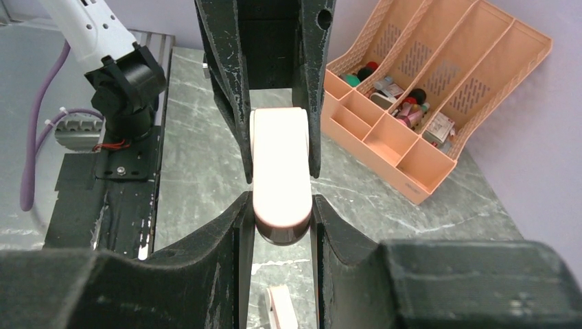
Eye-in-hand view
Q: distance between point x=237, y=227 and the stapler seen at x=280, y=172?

2.9 cm

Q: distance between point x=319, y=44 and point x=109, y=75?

32.6 cm

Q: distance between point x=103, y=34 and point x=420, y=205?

58.2 cm

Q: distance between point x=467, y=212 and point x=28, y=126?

79.0 cm

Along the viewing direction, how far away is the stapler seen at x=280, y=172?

11.7 cm

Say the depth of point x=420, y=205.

58.6 cm

